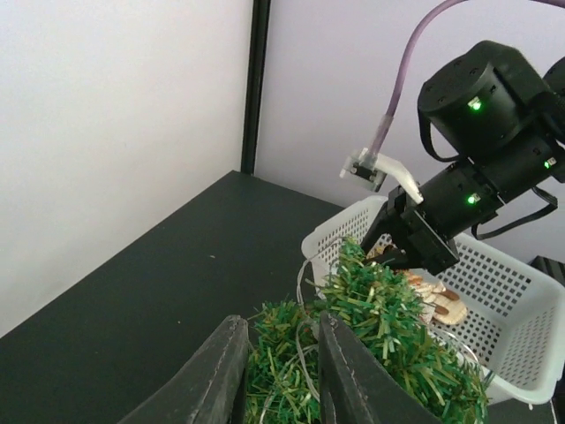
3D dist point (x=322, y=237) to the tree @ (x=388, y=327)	14.2 inches
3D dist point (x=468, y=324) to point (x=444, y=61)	19.2 inches
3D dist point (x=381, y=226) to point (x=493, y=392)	10.2 inches
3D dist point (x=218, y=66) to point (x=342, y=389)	28.7 inches
